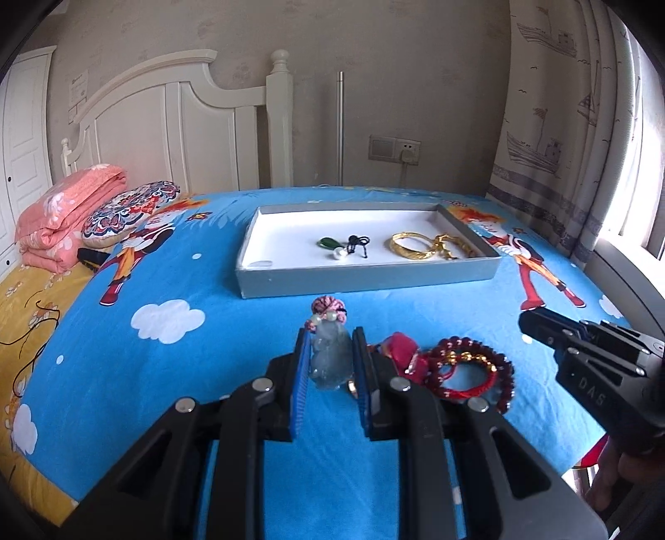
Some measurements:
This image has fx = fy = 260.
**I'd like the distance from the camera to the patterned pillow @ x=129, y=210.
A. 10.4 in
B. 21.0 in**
B.

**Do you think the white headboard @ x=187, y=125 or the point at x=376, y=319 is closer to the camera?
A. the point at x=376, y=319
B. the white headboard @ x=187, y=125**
A.

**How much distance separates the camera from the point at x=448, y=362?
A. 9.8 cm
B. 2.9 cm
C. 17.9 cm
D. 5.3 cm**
C.

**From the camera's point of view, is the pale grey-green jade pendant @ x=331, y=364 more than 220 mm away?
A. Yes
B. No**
B.

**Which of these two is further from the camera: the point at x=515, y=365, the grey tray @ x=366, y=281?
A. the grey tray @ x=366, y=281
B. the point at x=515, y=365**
A.

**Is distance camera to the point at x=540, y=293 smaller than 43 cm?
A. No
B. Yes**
B.

